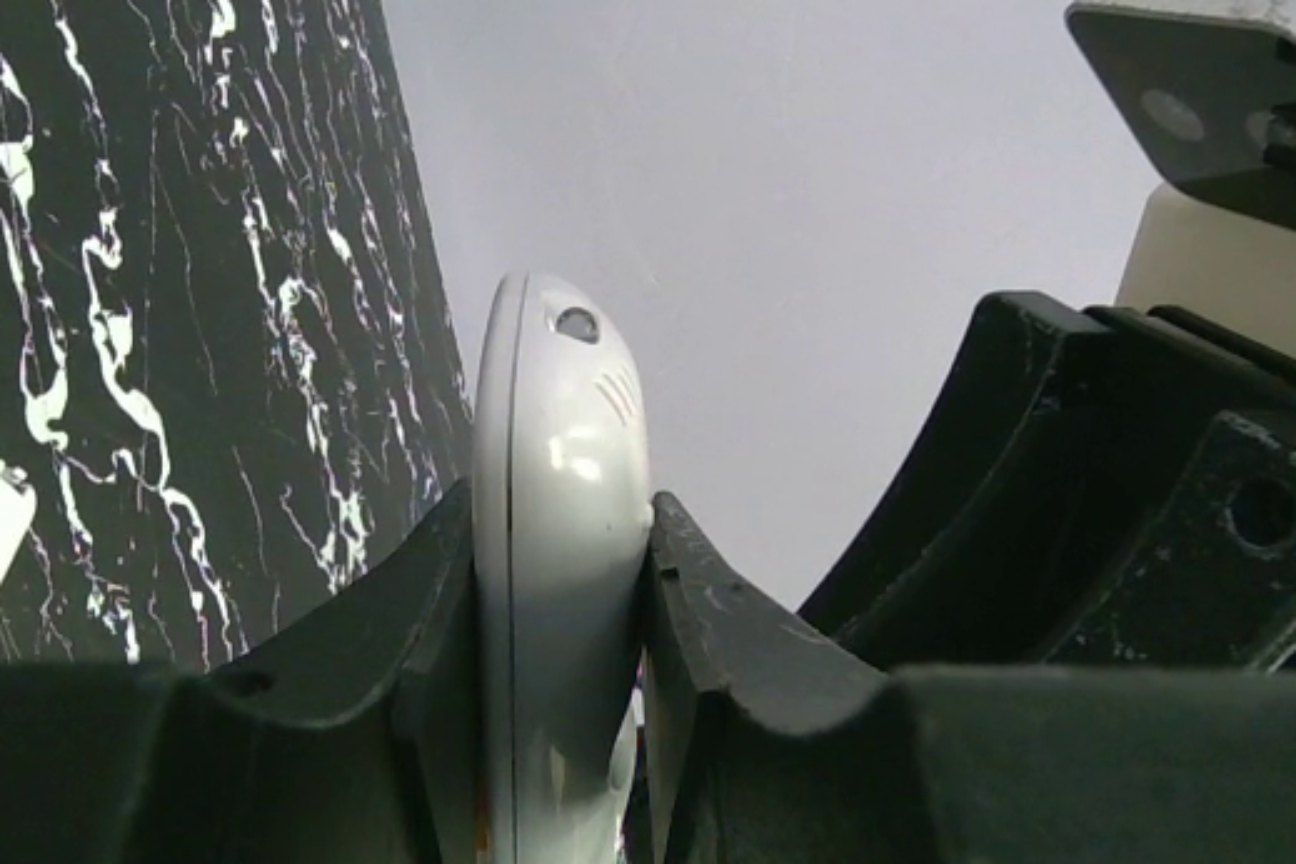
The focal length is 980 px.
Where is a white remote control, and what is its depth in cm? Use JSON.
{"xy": [553, 500], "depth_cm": 10.5}
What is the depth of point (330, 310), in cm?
50.9
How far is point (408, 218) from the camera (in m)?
0.668
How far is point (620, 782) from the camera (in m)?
0.120
